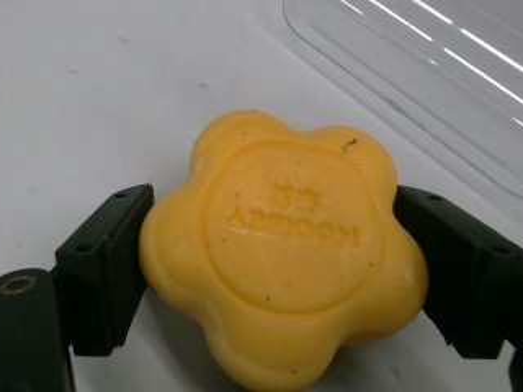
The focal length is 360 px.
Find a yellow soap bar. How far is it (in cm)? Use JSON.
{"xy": [281, 255], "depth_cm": 7.0}
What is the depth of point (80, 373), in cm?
8.7
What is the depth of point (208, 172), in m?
0.079
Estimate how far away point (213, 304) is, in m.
0.069
